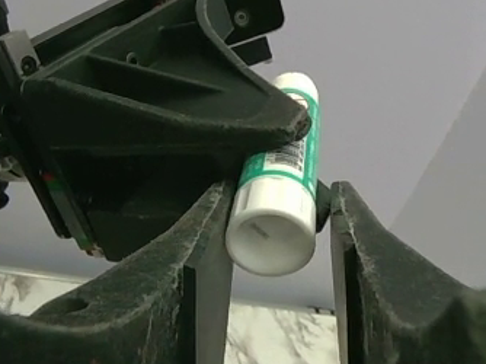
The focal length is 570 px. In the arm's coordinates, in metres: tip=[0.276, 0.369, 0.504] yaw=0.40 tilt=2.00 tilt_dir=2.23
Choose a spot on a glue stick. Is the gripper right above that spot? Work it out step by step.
Glue stick: at (272, 224)
Spot straight below the gripper: (286, 195)
Offset right in the picture ≈ -0.005 m
Offset up in the picture ≈ -0.026 m
Picture right, in the arm's axes = (cos(yaw), sin(yaw)) = (cos(0.40), sin(0.40)) = (0.921, 0.389)
Picture up, in the arm's axes = (-sin(yaw), cos(yaw)) = (-0.389, 0.921)
Move = offset right × picture right + offset up × picture up = -0.005 × (0.921, 0.389) + (-0.026) × (-0.389, 0.921) = (0.006, -0.026) m
Goal = tip + move = (0.276, 0.369) + (0.006, -0.026) = (0.282, 0.343) m
Distance to move = √(0.006² + (-0.026)²) = 0.027 m
Lined up (within 0.02 m)? 0.027 ≥ 0.02, so no
